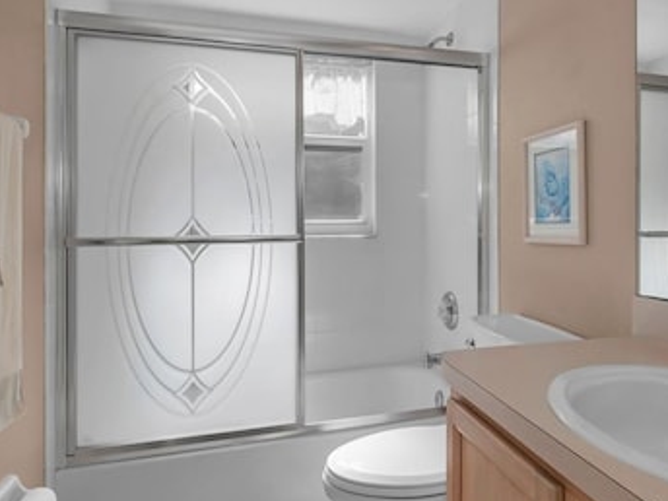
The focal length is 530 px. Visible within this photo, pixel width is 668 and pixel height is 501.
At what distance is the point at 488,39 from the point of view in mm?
2140

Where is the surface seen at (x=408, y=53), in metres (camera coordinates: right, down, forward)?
(0.32, -0.84, 2.17)

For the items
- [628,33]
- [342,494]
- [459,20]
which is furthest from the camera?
[459,20]

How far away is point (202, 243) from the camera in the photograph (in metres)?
2.03

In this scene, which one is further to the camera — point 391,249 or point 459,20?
point 391,249

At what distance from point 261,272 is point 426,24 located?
1.55 m

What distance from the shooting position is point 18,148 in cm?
141

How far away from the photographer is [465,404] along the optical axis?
1004mm

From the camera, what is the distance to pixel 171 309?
6.67 feet

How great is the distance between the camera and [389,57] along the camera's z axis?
218 cm

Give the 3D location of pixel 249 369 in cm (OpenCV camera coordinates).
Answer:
(-31, 45, 210)

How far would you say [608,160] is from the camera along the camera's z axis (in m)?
1.37

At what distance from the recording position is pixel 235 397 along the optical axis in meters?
2.09

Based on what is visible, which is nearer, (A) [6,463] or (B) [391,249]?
(A) [6,463]

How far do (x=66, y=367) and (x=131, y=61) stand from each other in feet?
3.57

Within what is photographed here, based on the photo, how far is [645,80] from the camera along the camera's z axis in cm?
122

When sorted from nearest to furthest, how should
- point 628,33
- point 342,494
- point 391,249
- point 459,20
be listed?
point 628,33 < point 342,494 < point 459,20 < point 391,249

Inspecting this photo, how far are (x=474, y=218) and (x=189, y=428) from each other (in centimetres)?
140

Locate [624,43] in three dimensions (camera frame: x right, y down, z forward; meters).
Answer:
(0.77, -0.55, 1.28)

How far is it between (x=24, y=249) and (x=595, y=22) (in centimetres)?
177

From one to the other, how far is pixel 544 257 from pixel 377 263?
1283 mm

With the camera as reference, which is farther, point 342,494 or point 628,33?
point 342,494

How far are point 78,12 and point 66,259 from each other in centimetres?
84
